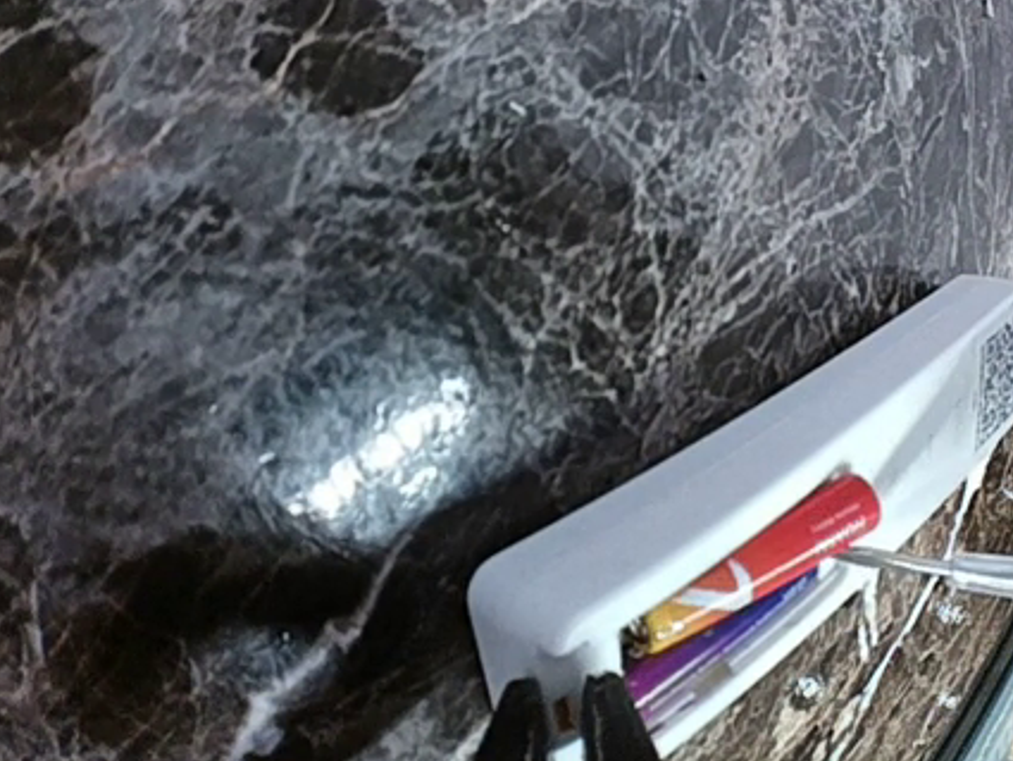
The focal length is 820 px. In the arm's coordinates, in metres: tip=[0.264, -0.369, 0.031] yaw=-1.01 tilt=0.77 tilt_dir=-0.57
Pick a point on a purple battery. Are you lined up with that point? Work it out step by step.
Purple battery: at (659, 671)
Where the gripper would land if lowered vertically: (484, 655)
Gap right in the picture ≈ 0.015 m
Gap up in the picture ≈ 0.000 m
Picture right, in the arm's axes = (cos(yaw), sin(yaw)) = (cos(-1.01), sin(-1.01)) = (0.532, -0.847)
Picture up, in the arm's axes = (-sin(yaw), cos(yaw)) = (0.847, 0.532)
Move = gap right × picture right + gap up × picture up = 0.015 × (0.532, -0.847) + 0.000 × (0.847, 0.532) = (0.008, -0.013) m
New position = tip + move = (0.264, -0.369) + (0.008, -0.013) = (0.272, -0.382) m
Length of the move = √(0.008² + (-0.013)²) = 0.015 m
Lined up (within 0.02 m)? 0.015 < 0.02, so yes
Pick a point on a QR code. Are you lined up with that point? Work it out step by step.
QR code: at (1004, 354)
Where the gripper would land if lowered vertically: (484, 655)
Gap right in the picture ≈ 0.123 m
Gap up in the picture ≈ 0.027 m
Picture right, in the arm's axes = (cos(yaw), sin(yaw)) = (cos(-1.01), sin(-1.01)) = (0.532, -0.847)
Picture up, in the arm's axes = (-sin(yaw), cos(yaw)) = (0.847, 0.532)
Move = gap right × picture right + gap up × picture up = 0.123 × (0.532, -0.847) + 0.027 × (0.847, 0.532) = (0.088, -0.090) m
New position = tip + move = (0.264, -0.369) + (0.088, -0.090) = (0.352, -0.459) m
Length of the move = √(0.088² + (-0.090)²) = 0.126 m
Lined up (within 0.02 m)? 0.126 ≥ 0.02, so no
